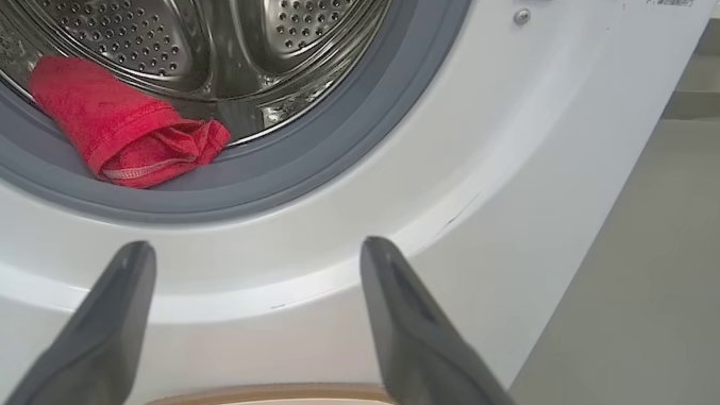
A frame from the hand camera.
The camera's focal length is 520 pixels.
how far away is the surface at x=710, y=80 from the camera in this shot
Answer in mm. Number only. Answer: 1299
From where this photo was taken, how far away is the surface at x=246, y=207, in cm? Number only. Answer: 33.7
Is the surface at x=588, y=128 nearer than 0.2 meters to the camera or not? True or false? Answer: False.
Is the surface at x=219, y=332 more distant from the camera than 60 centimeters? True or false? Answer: False.
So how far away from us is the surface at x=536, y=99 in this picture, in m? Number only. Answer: 0.321
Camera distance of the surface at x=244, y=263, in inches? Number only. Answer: 14.4
